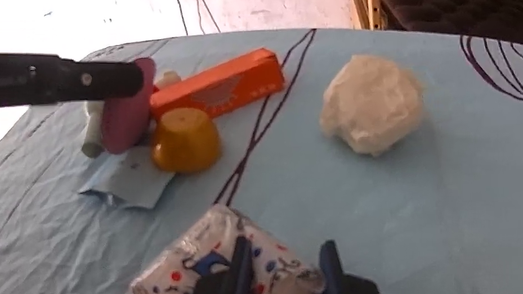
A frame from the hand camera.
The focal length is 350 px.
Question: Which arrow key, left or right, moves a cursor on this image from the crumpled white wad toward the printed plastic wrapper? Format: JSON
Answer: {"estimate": "left"}

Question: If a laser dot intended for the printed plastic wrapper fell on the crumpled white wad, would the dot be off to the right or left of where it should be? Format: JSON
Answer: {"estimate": "right"}

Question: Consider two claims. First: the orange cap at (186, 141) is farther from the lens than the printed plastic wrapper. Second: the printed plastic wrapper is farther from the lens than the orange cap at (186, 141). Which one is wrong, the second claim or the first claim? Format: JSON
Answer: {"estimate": "the second claim"}

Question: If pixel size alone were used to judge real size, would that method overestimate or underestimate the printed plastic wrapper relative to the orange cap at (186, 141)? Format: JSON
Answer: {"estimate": "overestimate"}

